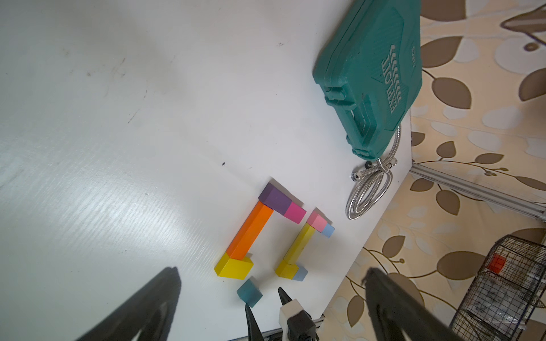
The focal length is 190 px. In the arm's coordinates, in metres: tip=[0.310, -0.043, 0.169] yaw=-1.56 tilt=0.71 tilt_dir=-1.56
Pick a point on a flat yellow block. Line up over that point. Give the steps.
Flat yellow block: pixel (233, 267)
Spot straight below the gripper: (176, 167)
Offset right in the image ~ 0.042 m
Offset up in the image ~ -0.169 m
Image right, in the arm's axes = (cos(yaw), sin(yaw)) = (cos(-1.56), sin(-1.56)) = (0.011, -1.000)
Image up, in the arm's axes = (-sin(yaw), cos(yaw)) = (1.000, 0.011)
Move = offset right * image right + offset up * image up = 0.042 * (0.011, -1.000) + (-0.169) * (1.000, 0.011) = (-0.169, -0.044) m
Target = tip + move = (0.310, -0.043) + (-0.169, -0.044) = (0.141, -0.087) m
Length of the move = sqrt((-0.169)**2 + (-0.044)**2) = 0.175 m
Lined up before the move (within 0.02 m)? 0.175 >= 0.02, so no
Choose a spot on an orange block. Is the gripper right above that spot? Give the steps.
Orange block: pixel (251, 233)
Spot straight below the gripper: (176, 167)
Offset right in the image ~ 0.077 m
Offset up in the image ~ -0.125 m
Image right, in the arm's axes = (cos(yaw), sin(yaw)) = (cos(-1.56), sin(-1.56)) = (0.011, -1.000)
Image up, in the arm's axes = (-sin(yaw), cos(yaw)) = (1.000, 0.011)
Move = offset right * image right + offset up * image up = 0.077 * (0.011, -1.000) + (-0.125) * (1.000, 0.011) = (-0.124, -0.078) m
Target = tip + move = (0.310, -0.043) + (-0.124, -0.078) = (0.186, -0.121) m
Length of the move = sqrt((-0.124)**2 + (-0.078)**2) = 0.146 m
Lined up (within 0.02 m)? 0.146 >= 0.02, so no
